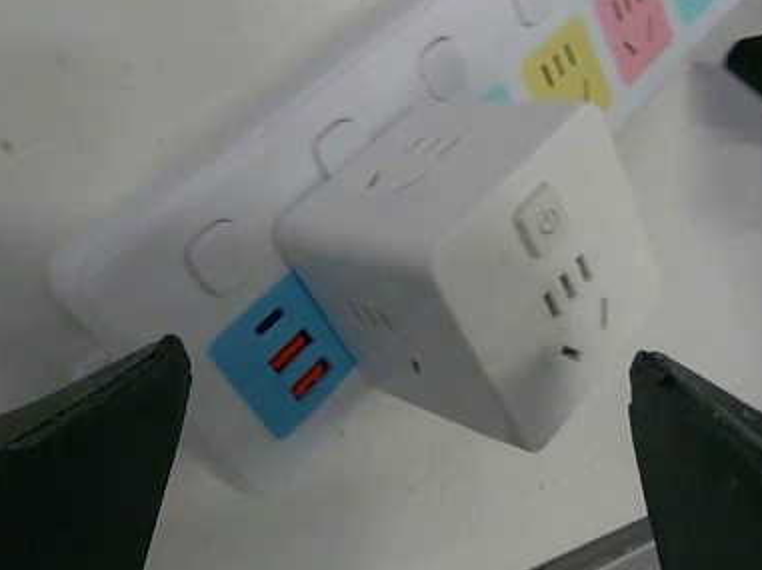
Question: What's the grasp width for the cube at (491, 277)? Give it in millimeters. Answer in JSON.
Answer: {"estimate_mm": 84}

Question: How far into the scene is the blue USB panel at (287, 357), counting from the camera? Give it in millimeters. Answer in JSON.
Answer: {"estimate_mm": 202}

